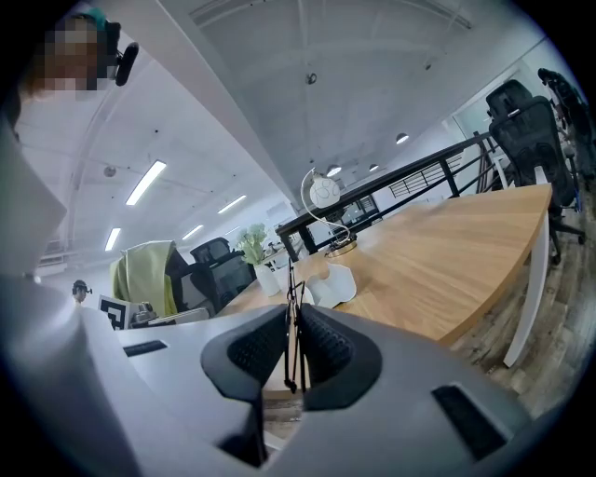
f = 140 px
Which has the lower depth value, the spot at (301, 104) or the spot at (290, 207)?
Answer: the spot at (301, 104)
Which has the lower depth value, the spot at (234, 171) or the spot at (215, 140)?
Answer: the spot at (215, 140)
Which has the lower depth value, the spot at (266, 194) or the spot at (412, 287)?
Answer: the spot at (412, 287)
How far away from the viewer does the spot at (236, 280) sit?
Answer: 101 centimetres
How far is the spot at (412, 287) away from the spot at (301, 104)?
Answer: 362 centimetres
